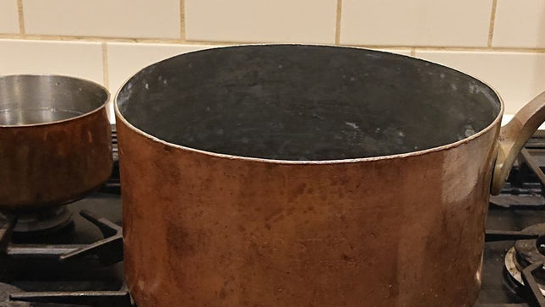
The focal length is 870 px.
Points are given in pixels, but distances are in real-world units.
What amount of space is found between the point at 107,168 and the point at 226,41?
337mm

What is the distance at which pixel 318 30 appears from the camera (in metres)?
1.17

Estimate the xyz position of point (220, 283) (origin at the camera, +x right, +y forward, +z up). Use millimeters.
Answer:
(-36, 604, -90)

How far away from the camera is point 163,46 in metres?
1.18

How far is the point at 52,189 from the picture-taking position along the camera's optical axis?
33.7 inches

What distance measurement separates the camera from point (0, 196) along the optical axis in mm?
851

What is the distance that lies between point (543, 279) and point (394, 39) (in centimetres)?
46

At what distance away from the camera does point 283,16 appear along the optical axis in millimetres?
1159

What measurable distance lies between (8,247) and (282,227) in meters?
0.36

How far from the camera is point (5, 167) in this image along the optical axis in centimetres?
84

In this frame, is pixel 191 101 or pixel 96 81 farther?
pixel 96 81

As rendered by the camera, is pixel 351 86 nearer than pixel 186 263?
No

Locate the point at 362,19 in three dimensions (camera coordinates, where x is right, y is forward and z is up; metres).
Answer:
(0.12, 1.16, 0.18)

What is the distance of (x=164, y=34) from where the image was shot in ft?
3.84

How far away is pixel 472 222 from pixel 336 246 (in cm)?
12

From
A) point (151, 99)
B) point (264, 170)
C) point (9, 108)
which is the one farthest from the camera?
point (9, 108)

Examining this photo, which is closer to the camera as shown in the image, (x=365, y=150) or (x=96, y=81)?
(x=365, y=150)

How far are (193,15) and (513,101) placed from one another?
1.50ft

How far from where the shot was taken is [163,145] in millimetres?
595

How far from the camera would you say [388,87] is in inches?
32.1

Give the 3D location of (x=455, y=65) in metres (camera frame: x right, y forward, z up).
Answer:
(0.25, 1.18, 0.12)

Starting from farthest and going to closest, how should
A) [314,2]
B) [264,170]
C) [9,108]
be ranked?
1. [314,2]
2. [9,108]
3. [264,170]
